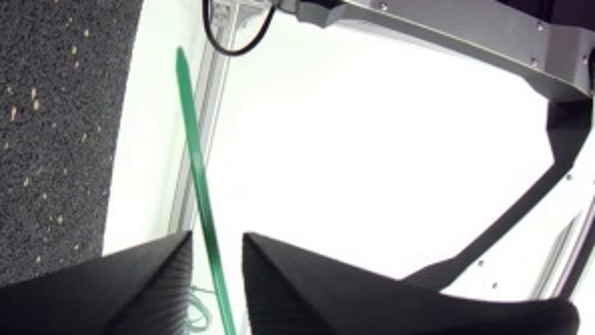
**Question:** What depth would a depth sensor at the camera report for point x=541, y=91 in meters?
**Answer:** 0.349m.

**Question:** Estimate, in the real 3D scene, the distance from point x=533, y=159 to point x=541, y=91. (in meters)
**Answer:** 0.498m

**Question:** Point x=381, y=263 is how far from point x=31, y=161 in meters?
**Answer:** I get 0.712m.

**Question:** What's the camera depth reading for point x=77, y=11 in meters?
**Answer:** Approximately 0.245m.

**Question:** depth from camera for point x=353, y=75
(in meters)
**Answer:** About 0.747m.

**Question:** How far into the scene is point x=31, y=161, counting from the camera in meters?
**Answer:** It's roughly 0.238m from the lens.

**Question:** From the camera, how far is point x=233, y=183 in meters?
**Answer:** Roughly 0.804m.

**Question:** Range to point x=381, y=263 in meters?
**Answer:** Roughly 0.847m.

